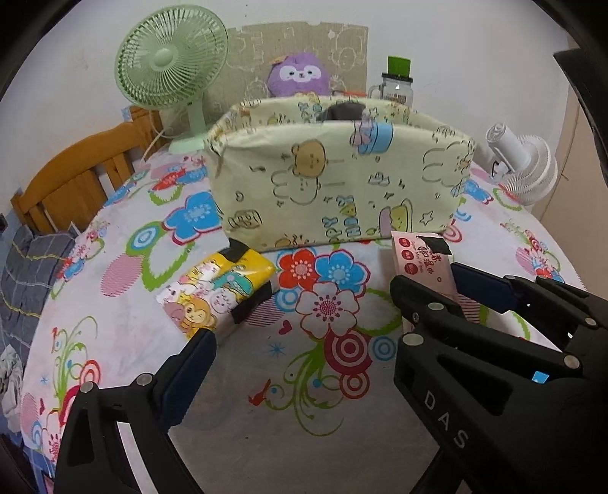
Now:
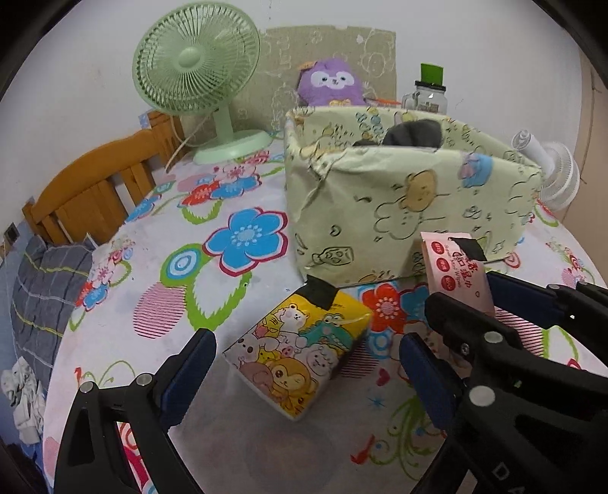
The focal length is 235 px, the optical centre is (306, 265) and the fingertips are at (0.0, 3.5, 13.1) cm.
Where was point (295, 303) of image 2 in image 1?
[214, 259]
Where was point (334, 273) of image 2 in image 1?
[250, 236]
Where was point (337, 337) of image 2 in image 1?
[238, 284]
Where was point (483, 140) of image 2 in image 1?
[419, 119]
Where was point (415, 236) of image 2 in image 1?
[319, 202]
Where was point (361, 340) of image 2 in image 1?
[270, 294]
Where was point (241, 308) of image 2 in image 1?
[181, 269]
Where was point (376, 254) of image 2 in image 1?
[282, 217]
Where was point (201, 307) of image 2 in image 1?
[152, 271]
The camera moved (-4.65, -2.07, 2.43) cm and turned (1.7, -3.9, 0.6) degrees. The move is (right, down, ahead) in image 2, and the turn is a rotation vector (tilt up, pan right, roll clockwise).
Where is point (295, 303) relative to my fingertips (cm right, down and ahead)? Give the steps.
Match in image 1: (214, 259)
Lens distortion: too large to triangulate
Estimated depth ~ 13.2 cm
Right of the camera = (x - centre x) * depth / focal length = (295 - 306) * 13.2 / 235 = -0.6 cm
Down from the camera = (y - centre y) * depth / focal length = (303 - 265) * 13.2 / 235 = 2.1 cm
From the fingertips = (right, down, depth) - fingertips = (-0.6, 2.1, 13.2) - (0.0, 3.5, 13.1) = (-0.6, -1.4, 0.1) cm
If I closed now, would that point be between the fingertips? maybe
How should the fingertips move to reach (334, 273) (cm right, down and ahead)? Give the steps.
Match in image 1: (250, 236)
Lens distortion: small
Without the rotation = (250, 236) rotated by (-1.7, 3.9, -0.6) degrees = (267, 244)
Parallax in x = 267 - 334 = -67 px
Pixels from centre = 267 - 306 = -39 px
Depth = (focal length * move right - pixels from centre * move ahead) / parallax = (235 * (-4.65) - (-39) * 2.43) / (-67) = (-1092.75 - (-94.77)) / (-67) = -997.98 / (-67) = 14.9 cm
Right of the camera = (x - centre x) * depth / focal length = (334 - 306) * 14.9 / 235 = 1.8 cm
Down from the camera = (y - centre y) * depth / focal length = (273 - 265) * 14.9 / 235 = 0.5 cm
From the fingertips = (right, down, depth) - fingertips = (1.8, 0.5, 14.9) - (0.0, 3.5, 13.1) = (1.8, -3.0, 1.8) cm
If I closed now, would that point be between the fingertips? no
